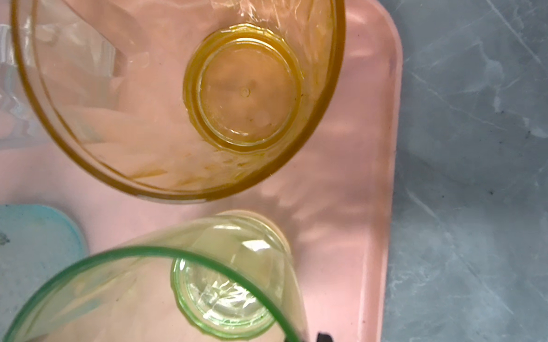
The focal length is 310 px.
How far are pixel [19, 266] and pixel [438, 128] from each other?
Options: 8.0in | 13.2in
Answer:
8.0in
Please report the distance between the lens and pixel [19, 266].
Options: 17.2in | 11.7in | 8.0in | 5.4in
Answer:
5.4in
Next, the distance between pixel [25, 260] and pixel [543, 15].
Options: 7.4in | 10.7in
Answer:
10.7in
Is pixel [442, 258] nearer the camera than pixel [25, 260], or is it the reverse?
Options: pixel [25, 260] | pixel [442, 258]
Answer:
pixel [25, 260]
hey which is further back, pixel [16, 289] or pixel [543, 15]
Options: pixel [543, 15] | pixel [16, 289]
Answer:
pixel [543, 15]
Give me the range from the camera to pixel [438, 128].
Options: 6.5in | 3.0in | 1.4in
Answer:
6.5in
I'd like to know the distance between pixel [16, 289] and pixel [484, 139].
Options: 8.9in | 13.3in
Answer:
8.9in
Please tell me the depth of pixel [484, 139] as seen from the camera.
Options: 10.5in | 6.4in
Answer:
6.4in
